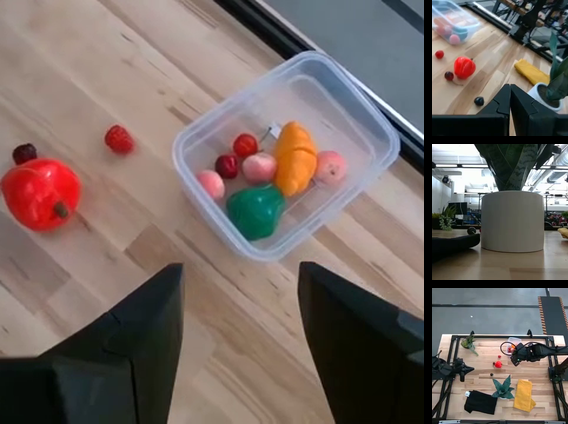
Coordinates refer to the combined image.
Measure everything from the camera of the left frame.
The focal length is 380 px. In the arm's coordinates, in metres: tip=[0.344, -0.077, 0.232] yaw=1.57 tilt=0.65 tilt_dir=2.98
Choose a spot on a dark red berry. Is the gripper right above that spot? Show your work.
Dark red berry: pixel (24, 153)
Where the gripper would land: (189, 307)
Offset right in the image ≈ -0.149 m
Offset up in the image ≈ 0.129 m
Image right, in the arm's axes = (cos(yaw), sin(yaw)) = (cos(1.57), sin(1.57)) = (0.001, 1.000)
Image up, in the arm's axes = (-sin(yaw), cos(yaw)) = (-1.000, 0.001)
Move = offset right · image right + offset up · image up = -0.149 · (0.001, 1.000) + 0.129 · (-1.000, 0.001) = (-0.129, -0.149) m
New position = tip + move = (0.344, -0.077) + (-0.129, -0.149) = (0.215, -0.226) m
Distance to move = √((-0.129)² + (-0.149)²) = 0.197 m
Lined up (within 0.02 m)? 0.197 ≥ 0.02, so no
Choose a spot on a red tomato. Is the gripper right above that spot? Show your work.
Red tomato: pixel (40, 196)
Where the gripper would land: (189, 307)
Offset right in the image ≈ -0.121 m
Offset up in the image ≈ 0.081 m
Image right, in the arm's axes = (cos(yaw), sin(yaw)) = (cos(1.57), sin(1.57)) = (0.001, 1.000)
Image up, in the arm's axes = (-sin(yaw), cos(yaw)) = (-1.000, 0.001)
Move = offset right · image right + offset up · image up = -0.121 · (0.001, 1.000) + 0.081 · (-1.000, 0.001) = (-0.081, -0.121) m
New position = tip + move = (0.344, -0.077) + (-0.081, -0.121) = (0.263, -0.198) m
Distance to move = √((-0.081)² + (-0.121)²) = 0.146 m
Lined up (within 0.02 m)? 0.146 ≥ 0.02, so no
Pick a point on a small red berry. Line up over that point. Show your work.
Small red berry: pixel (120, 140)
Where the gripper would land: (189, 307)
Offset right in the image ≈ -0.067 m
Offset up in the image ≈ 0.148 m
Image right, in the arm's axes = (cos(yaw), sin(yaw)) = (cos(1.57), sin(1.57)) = (0.001, 1.000)
Image up, in the arm's axes = (-sin(yaw), cos(yaw)) = (-1.000, 0.001)
Move = offset right · image right + offset up · image up = -0.067 · (0.001, 1.000) + 0.148 · (-1.000, 0.001) = (-0.148, -0.067) m
New position = tip + move = (0.344, -0.077) + (-0.148, -0.067) = (0.196, -0.144) m
Distance to move = √((-0.148)² + (-0.067)²) = 0.162 m
Lined up before the move (within 0.02 m)? 0.162 ≥ 0.02, so no
